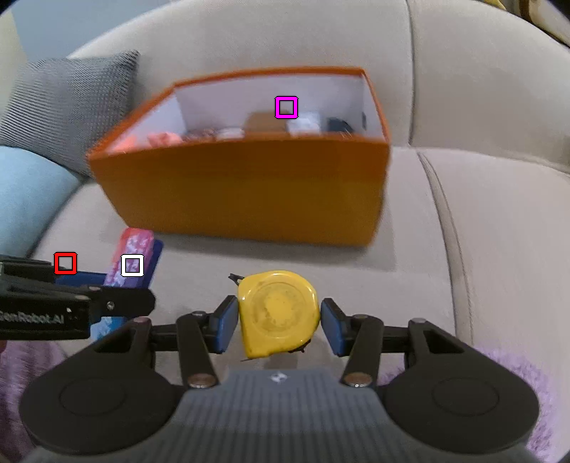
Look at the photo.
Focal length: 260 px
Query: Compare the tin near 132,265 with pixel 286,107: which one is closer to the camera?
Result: the tin near 132,265
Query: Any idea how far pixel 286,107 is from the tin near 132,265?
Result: 33 cm
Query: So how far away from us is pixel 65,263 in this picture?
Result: 35 cm
